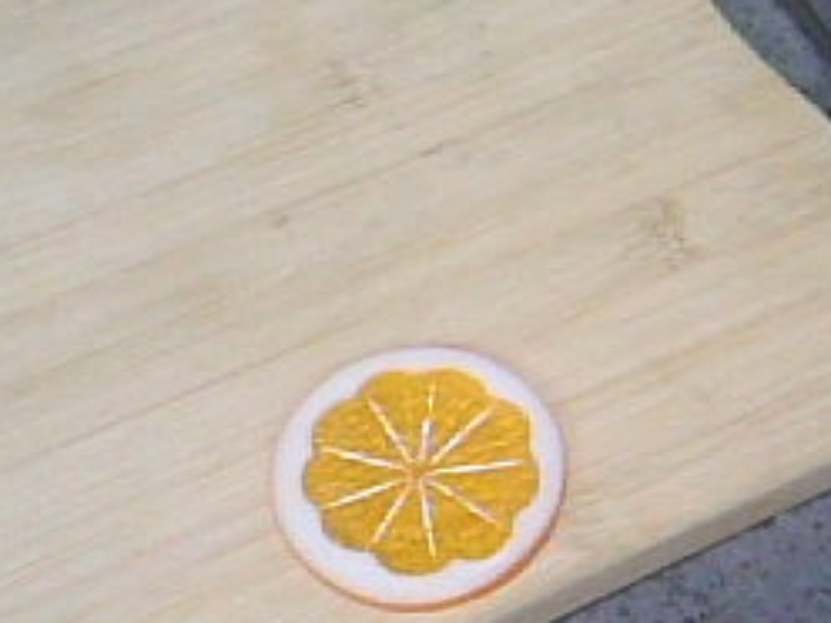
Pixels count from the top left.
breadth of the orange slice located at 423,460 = 6 centimeters
